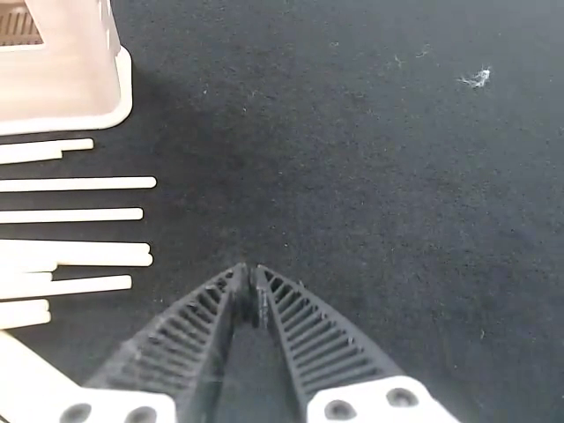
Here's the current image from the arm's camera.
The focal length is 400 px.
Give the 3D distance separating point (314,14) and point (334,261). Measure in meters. 0.181 m
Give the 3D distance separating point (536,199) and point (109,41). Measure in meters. 0.250 m
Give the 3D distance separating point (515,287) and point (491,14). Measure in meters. 0.216 m
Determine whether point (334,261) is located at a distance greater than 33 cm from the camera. no
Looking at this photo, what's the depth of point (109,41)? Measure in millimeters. 216 mm
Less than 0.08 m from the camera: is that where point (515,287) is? no
